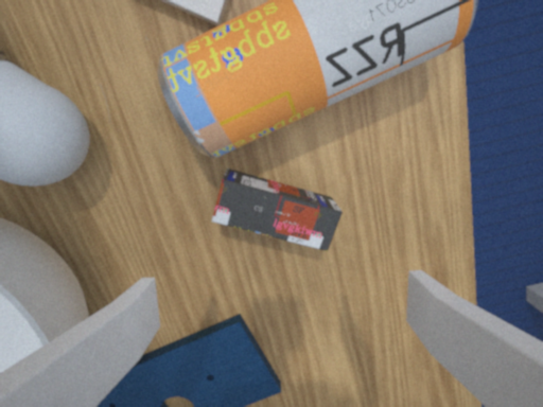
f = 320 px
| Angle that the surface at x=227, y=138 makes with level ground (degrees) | 47 |
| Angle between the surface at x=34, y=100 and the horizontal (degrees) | 59 |
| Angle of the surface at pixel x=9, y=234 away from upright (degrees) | 16 |
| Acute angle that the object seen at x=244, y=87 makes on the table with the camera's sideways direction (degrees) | 24 |
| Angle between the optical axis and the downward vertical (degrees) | 18 |
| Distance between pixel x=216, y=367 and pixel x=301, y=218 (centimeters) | 13.2 |
